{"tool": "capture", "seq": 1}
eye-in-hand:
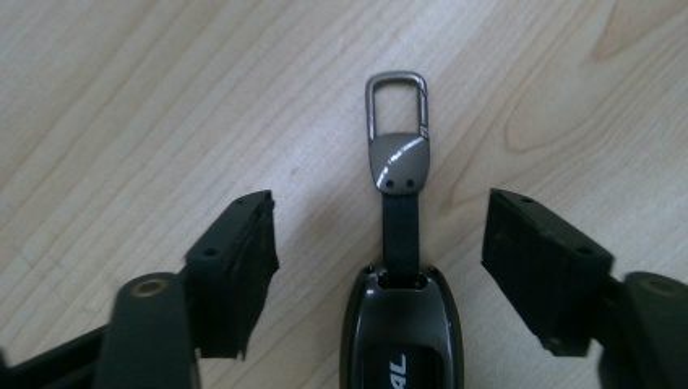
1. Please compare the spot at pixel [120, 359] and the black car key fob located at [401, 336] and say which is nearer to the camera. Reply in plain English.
That's the spot at pixel [120, 359].
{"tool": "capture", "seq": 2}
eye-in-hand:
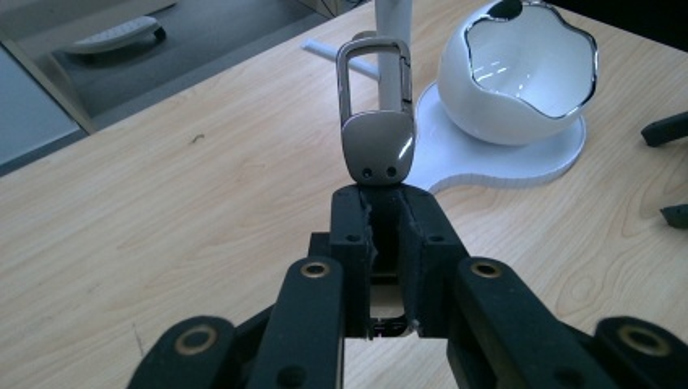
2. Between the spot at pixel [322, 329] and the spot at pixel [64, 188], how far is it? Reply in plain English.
It's about 43.7 centimetres.
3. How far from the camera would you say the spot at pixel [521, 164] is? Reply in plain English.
32.7 centimetres or so.
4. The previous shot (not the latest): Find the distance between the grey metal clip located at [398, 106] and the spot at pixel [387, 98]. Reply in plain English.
They're about 0.5 centimetres apart.
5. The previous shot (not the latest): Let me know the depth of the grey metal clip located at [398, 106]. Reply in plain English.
Looks like 12.7 centimetres.
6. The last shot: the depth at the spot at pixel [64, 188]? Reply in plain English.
37.6 centimetres.
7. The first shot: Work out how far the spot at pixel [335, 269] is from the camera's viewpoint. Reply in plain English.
13.2 centimetres.
